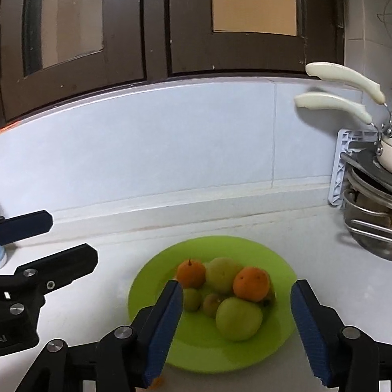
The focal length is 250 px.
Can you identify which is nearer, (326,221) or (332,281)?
(332,281)

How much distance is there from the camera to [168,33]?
376 mm

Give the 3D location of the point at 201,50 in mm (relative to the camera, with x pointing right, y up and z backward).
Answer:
(-1, 264, -391)

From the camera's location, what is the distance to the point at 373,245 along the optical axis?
31.1cm

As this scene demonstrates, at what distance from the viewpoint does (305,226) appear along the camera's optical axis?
410 millimetres

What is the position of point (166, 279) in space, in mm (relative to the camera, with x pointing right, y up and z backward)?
(-43, -115, -329)

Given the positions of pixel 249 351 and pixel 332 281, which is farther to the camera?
pixel 332 281

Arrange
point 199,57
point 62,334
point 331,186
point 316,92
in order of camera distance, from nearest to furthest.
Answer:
point 62,334 → point 316,92 → point 199,57 → point 331,186

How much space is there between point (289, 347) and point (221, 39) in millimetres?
488

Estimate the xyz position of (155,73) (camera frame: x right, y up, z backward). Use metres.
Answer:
(-0.082, 0.222, -0.407)

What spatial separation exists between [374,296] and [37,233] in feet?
1.297

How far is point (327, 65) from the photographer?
11.24 inches

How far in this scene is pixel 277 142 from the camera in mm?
415

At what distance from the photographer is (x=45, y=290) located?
10.2 centimetres

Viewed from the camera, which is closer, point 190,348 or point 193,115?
point 190,348

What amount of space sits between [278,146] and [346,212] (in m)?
0.171

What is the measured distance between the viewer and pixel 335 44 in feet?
1.249

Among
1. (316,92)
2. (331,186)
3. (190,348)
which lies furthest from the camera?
(331,186)

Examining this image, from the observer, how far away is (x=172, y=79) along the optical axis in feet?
1.352

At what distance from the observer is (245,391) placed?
18.3 centimetres

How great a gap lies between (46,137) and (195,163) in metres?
0.281

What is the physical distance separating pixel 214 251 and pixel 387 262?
285 mm

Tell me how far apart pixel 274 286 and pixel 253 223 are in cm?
16.3
